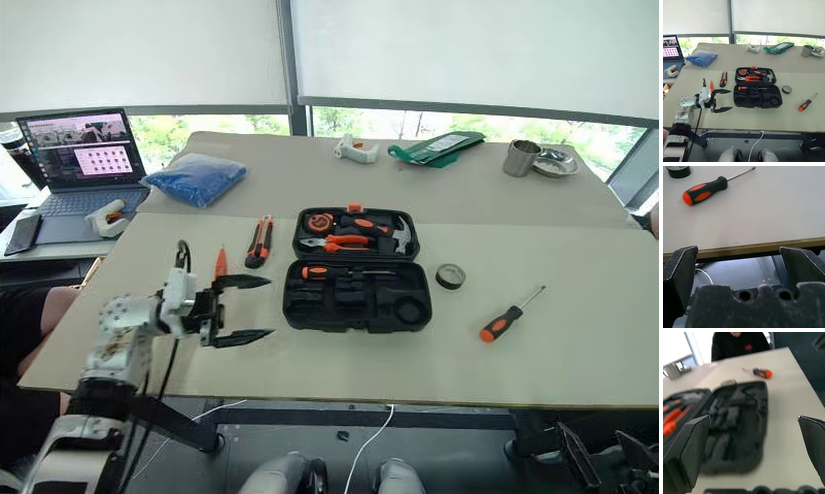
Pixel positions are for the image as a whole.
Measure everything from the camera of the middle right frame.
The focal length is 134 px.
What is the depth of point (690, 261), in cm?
8.5
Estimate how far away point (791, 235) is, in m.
0.195
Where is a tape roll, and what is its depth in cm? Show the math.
Position in the image: (678, 171)
Edge pixels: (668, 172), (690, 172)
Size in the image = 690 - 668 = 22 px
True size ~ 4.7 cm
Depth = focal length * true size / size in the image = 134 * 4.7 / 22 = 28.6 cm
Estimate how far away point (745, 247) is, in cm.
18.9
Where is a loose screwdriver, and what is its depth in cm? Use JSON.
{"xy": [706, 190], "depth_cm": 23.8}
